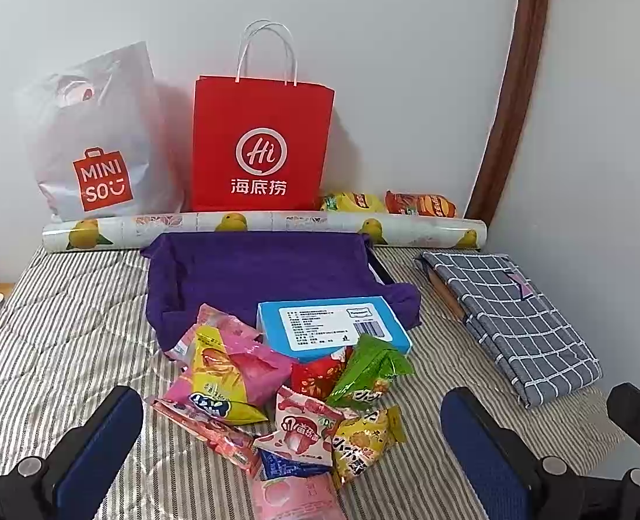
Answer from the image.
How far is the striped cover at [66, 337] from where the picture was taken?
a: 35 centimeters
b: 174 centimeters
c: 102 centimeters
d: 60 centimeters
a

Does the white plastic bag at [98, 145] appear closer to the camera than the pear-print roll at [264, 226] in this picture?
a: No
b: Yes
b

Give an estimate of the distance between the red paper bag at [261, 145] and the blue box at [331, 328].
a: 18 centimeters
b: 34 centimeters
b

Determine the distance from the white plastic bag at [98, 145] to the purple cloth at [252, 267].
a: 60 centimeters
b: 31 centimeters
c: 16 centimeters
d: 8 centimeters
b

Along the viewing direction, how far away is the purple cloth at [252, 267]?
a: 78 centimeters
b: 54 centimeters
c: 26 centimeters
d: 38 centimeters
b

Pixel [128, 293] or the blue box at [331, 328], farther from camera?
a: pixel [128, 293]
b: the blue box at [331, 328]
a

